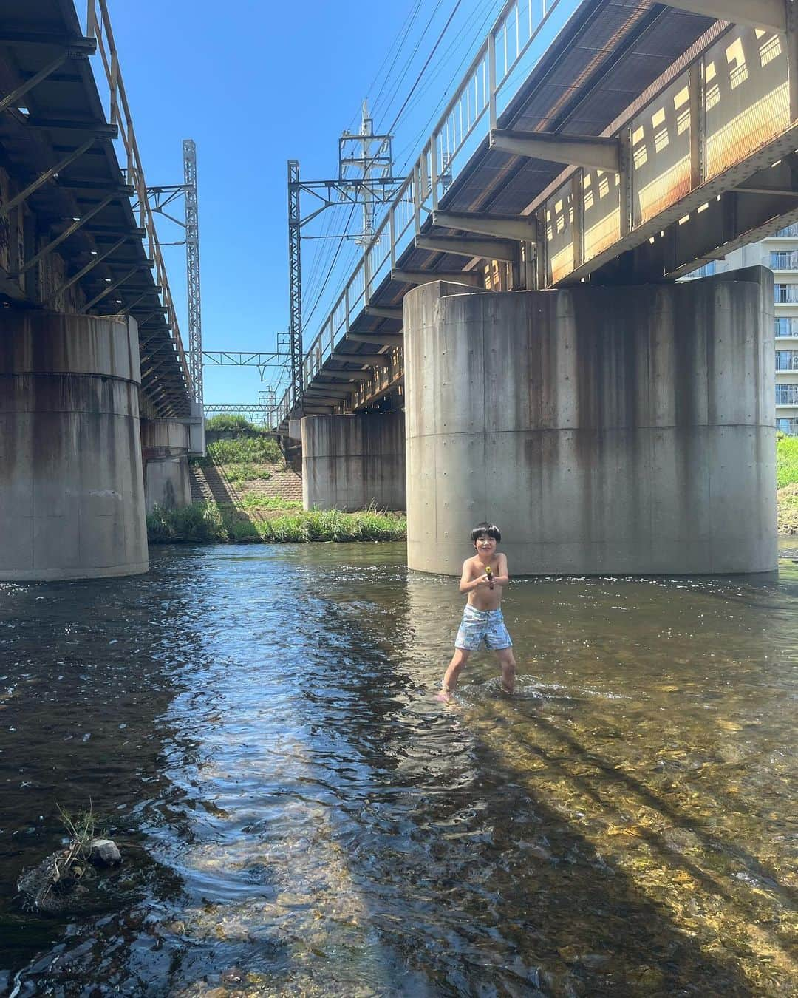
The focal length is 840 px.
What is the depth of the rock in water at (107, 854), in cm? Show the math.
Opposite edges: (88, 854), (121, 854)
Real span ≈ 16.8 cm
Span in the image = 121 − 88 = 33 px
Distance from the camera = focal length × real span ÷ span in the image = 840 × 16.8 ÷ 33 = 427.6 cm
